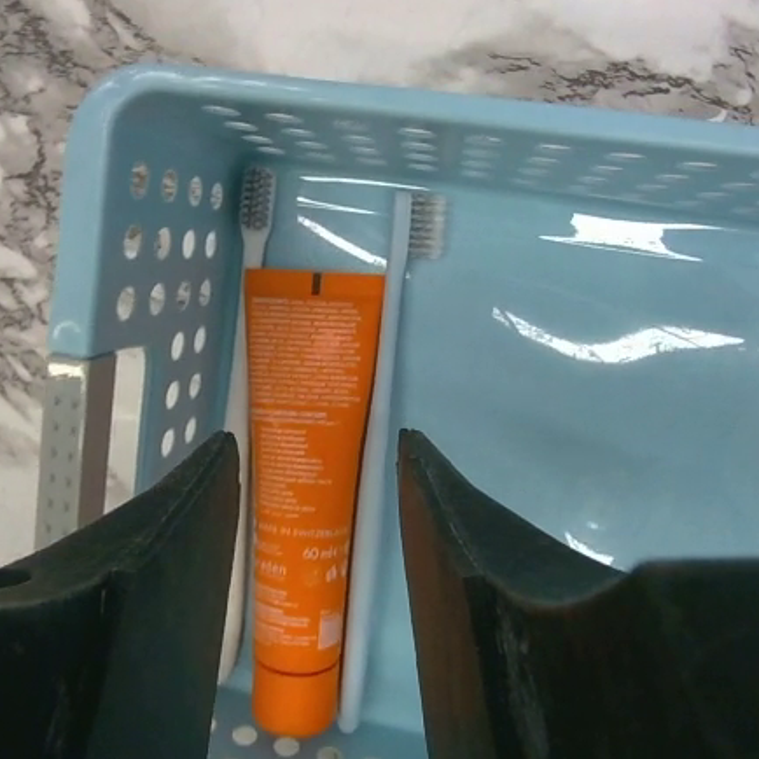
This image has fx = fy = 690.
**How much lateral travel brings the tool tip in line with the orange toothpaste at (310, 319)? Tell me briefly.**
0.5 cm to the left.

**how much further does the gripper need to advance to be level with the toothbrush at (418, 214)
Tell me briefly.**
Around 9.4 cm forward.

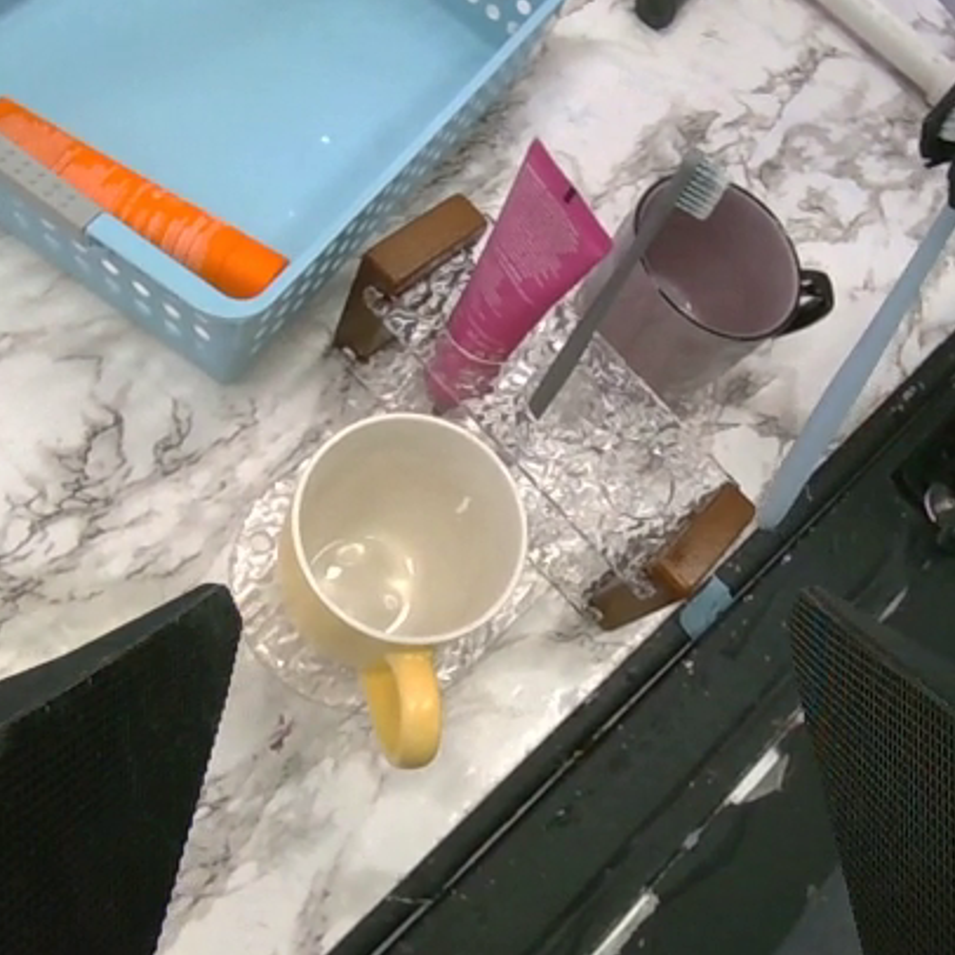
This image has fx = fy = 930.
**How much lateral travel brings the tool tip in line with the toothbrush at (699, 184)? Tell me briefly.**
5.4 cm to the right.

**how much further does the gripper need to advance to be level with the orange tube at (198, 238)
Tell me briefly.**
Around 25.7 cm forward.

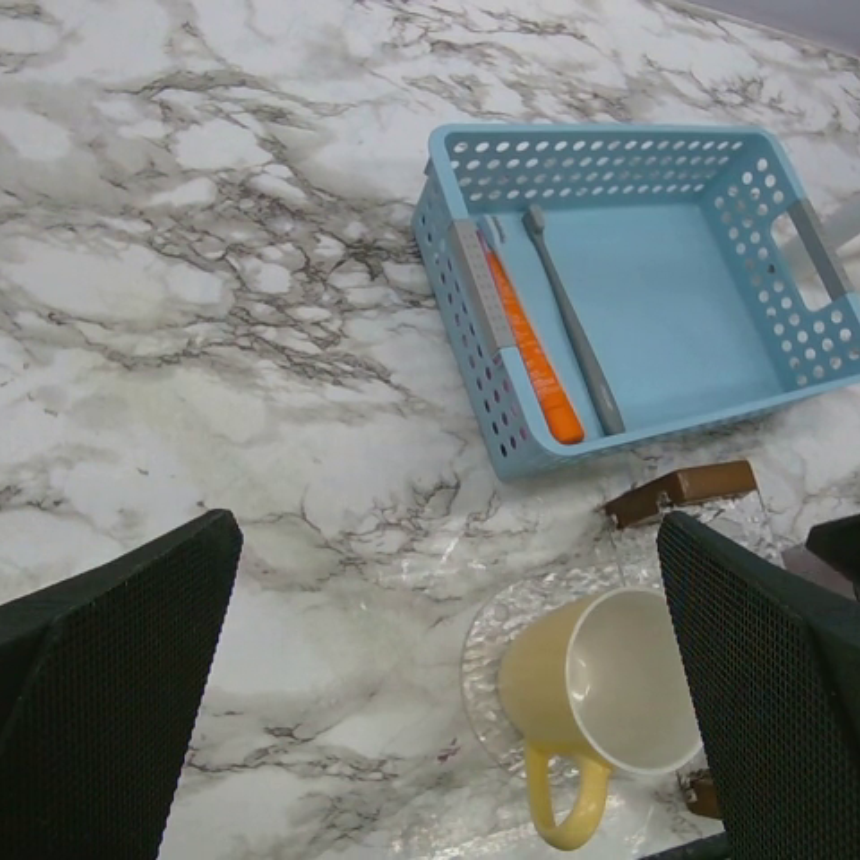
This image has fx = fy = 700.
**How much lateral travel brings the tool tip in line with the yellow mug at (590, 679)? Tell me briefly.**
7.1 cm to the right.

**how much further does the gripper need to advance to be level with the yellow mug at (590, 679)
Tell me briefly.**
Around 7.1 cm forward.

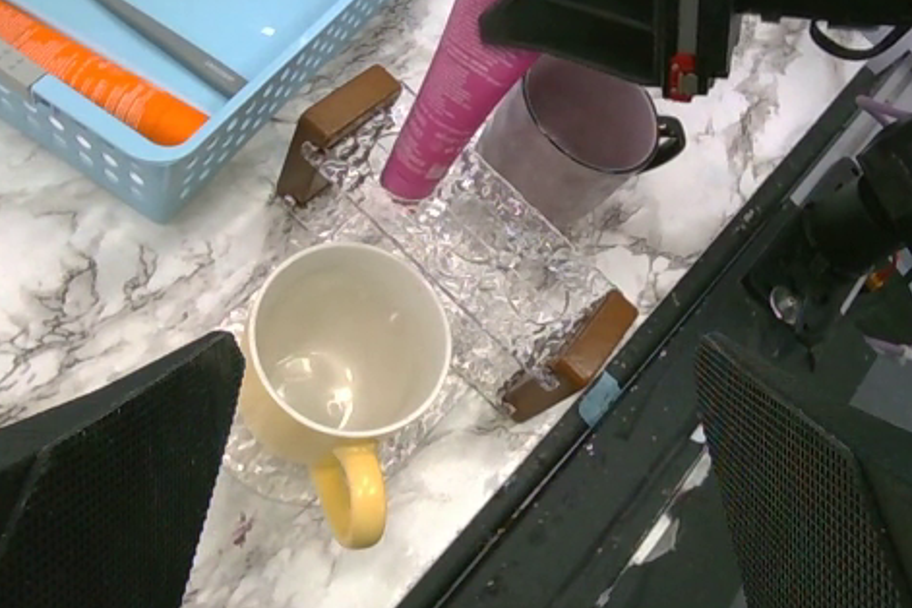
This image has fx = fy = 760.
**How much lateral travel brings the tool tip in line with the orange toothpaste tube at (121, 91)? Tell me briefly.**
18.6 cm to the left.

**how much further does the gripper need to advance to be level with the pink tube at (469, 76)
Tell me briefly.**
Around 18.1 cm forward.

